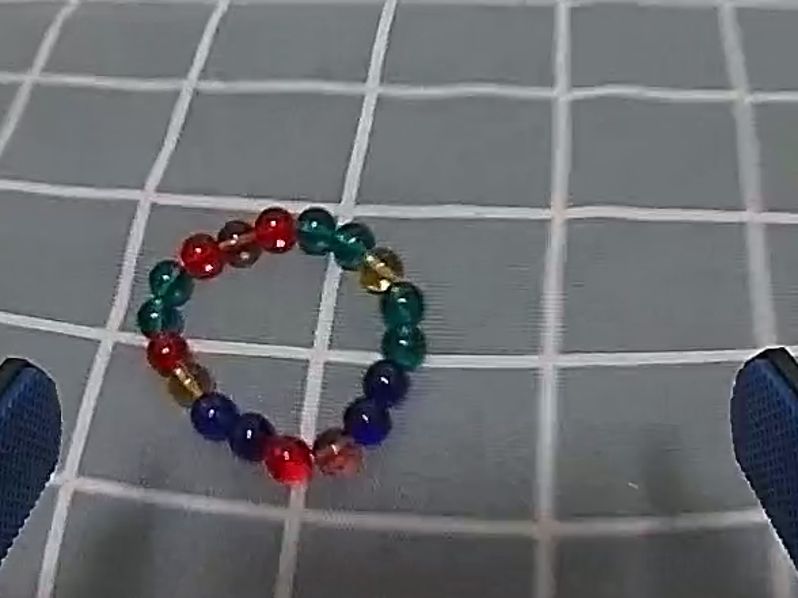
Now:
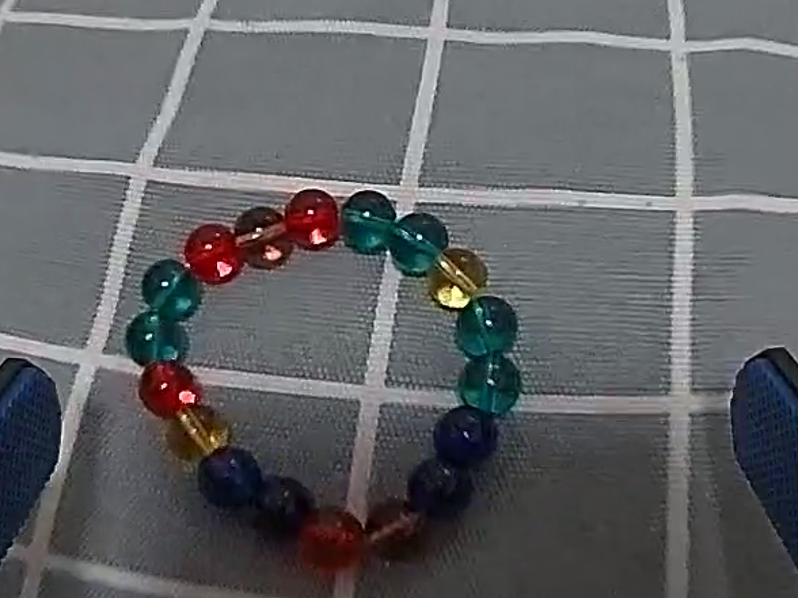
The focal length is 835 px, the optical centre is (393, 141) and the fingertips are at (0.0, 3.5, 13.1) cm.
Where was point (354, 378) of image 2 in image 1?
[306, 344]
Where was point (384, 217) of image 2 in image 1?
[328, 227]
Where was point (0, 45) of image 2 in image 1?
[31, 101]
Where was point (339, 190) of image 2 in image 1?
[295, 207]
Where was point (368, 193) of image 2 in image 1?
[316, 209]
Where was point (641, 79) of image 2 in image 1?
[531, 120]
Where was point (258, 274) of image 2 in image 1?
[235, 270]
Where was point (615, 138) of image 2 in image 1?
[508, 166]
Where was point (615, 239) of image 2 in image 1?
[503, 241]
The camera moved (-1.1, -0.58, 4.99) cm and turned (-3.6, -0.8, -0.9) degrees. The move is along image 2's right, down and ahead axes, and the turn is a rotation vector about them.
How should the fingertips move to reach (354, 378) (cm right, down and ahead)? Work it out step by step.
Match in image 1: (306, 344)
Lens distortion: small
Corrected for the turn = (306, 344) rotated by (3.6, 0.8, 0.9) degrees = (316, 288)
Shift in y = 288 - 378 = -90 px
Pixels from centre = 288 - 141 = 147 px
Depth = (focal length * move down - pixels from centre * move ahead) / shift = (835 * (-0.58) - 147 * 4.99) / (-90) = (-484.3 - 733.53) / (-90) = -1217.83 / (-90) = 13.5 cm
Right of the camera = (x - centre x) * depth / focal length = (354 - 393) * 13.5 / 835 = -0.6 cm
Down from the camera = (y - centre y) * depth / focal length = (378 - 141) * 13.5 / 835 = 3.8 cm
From the fingertips = (right, down, depth) - fingertips = (-0.6, 3.8, 13.5) - (0.0, 3.5, 13.1) = (-0.6, 0.3, 0.4) cm
Would the fingertips close on that exact spot? yes
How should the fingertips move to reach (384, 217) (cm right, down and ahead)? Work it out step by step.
Match in image 1: (328, 227)
Lens distortion: small
Corrected for the turn = (328, 227) rotated by (3.6, 0.8, 0.9) degrees = (339, 173)
Shift in x = 339 - 384 = -45 px
Pixels from centre = 339 - 393 = -54 px
Depth = (focal length * move right - pixels from centre * move ahead) / shift = (835 * (-1.1) - (-54) * 4.99) / (-45) = (-918.5 - (-269.46)) / (-45) = -649.04 / (-45) = 14.4 cm
Right of the camera = (x - centre x) * depth / focal length = (384 - 393) * 14.4 / 835 = -0.2 cm
Down from the camera = (y - centre y) * depth / focal length = (217 - 141) * 14.4 / 835 = 1.3 cm
From the fingertips = (right, down, depth) - fingertips = (-0.2, 1.3, 14.4) - (0.0, 3.5, 13.1) = (-0.2, -2.2, 1.3) cm
Would the fingertips close on that exact spot? no
